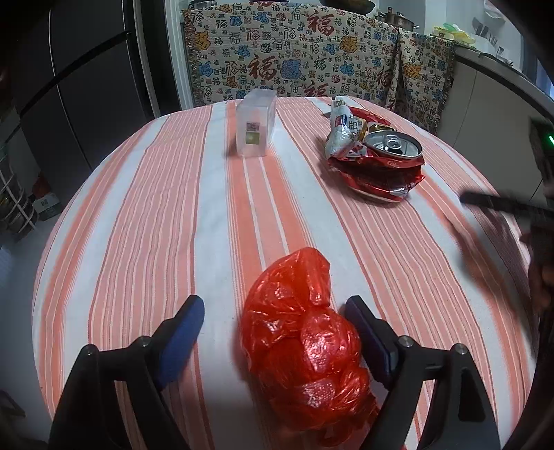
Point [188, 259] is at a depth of 13.9 cm.
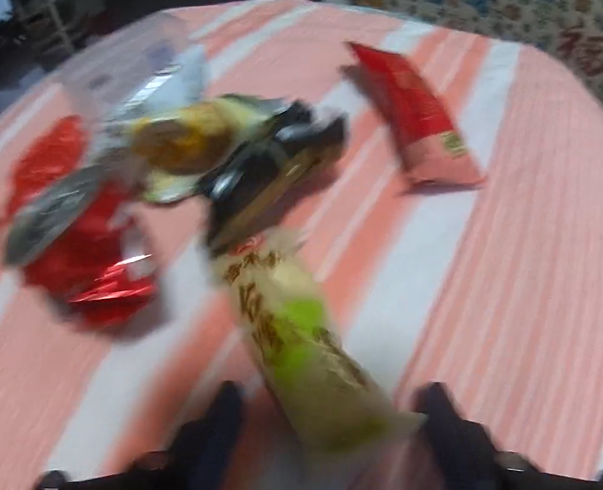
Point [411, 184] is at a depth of 15.3 cm.
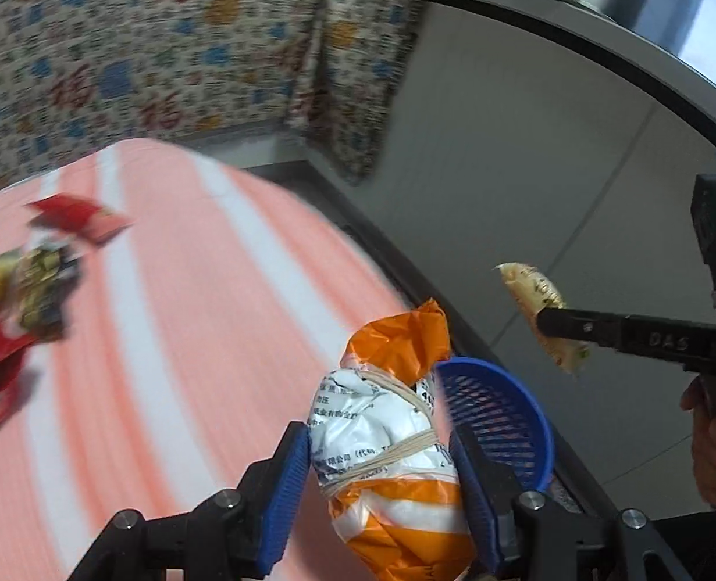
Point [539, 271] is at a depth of 62.9 cm.
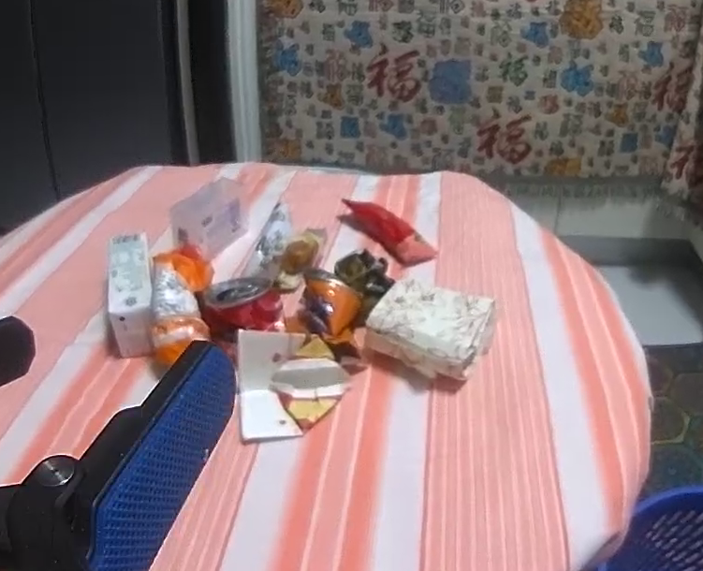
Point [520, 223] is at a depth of 64.9 cm.
